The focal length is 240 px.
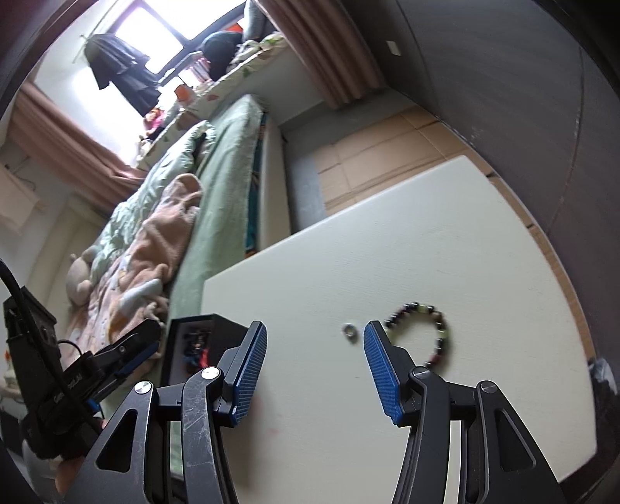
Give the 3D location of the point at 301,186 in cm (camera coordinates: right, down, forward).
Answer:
(-6.2, -40.1, 114.8)

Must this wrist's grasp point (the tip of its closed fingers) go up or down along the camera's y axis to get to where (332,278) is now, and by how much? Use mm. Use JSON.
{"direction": "up", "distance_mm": 24}

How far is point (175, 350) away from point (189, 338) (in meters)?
0.027

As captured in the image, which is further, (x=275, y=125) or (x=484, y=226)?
(x=275, y=125)

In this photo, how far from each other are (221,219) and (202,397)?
504 millimetres

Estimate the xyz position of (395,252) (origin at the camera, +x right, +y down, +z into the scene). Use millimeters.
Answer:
(83, -14, 231)

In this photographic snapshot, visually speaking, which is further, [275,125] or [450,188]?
[275,125]

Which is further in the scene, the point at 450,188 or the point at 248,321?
the point at 248,321

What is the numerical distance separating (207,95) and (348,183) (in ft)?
3.922

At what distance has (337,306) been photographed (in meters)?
0.239

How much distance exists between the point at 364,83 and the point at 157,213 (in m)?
1.458

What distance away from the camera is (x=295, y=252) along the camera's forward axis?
0.305 m

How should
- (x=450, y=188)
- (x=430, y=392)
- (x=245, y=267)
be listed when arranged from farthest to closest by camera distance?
(x=245, y=267)
(x=450, y=188)
(x=430, y=392)

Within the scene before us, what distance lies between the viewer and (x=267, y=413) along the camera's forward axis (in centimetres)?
21.8

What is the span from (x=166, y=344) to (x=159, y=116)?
2587 mm

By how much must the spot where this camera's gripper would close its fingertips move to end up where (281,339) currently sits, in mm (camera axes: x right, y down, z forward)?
(-37, 44, 125)

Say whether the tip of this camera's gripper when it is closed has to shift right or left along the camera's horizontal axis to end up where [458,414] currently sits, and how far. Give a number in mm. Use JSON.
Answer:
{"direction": "right", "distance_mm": 44}

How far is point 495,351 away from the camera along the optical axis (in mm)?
140

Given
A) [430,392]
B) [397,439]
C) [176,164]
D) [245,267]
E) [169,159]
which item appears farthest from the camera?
[169,159]

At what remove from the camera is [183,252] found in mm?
481

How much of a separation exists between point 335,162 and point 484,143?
2.337 ft

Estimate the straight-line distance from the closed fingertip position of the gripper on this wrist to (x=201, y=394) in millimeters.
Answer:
76

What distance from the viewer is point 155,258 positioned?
1.525 ft

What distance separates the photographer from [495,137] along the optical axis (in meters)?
0.518

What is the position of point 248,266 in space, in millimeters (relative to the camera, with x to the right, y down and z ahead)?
(-94, -1, 340)

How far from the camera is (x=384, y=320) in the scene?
0.681 feet

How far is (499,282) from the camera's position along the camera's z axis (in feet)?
0.526
